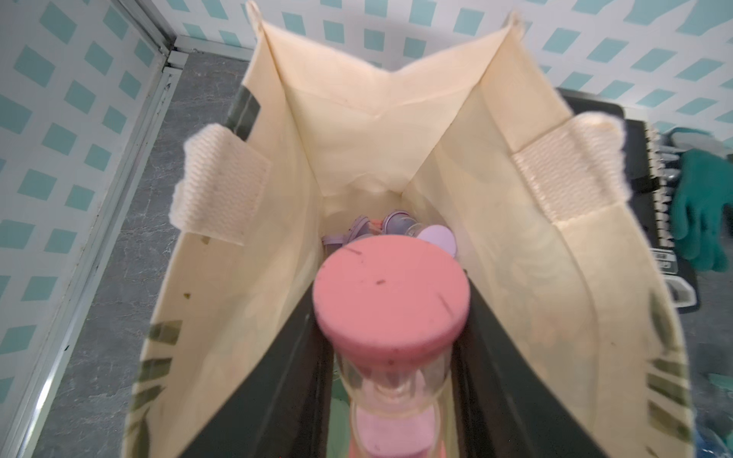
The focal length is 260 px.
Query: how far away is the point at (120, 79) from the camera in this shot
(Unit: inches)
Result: 15
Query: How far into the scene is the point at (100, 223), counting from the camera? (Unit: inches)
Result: 14
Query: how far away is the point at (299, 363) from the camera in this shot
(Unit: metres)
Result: 0.06
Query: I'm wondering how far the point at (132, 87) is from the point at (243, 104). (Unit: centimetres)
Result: 45
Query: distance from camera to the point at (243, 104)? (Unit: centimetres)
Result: 11
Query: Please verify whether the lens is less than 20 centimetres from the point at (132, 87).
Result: no
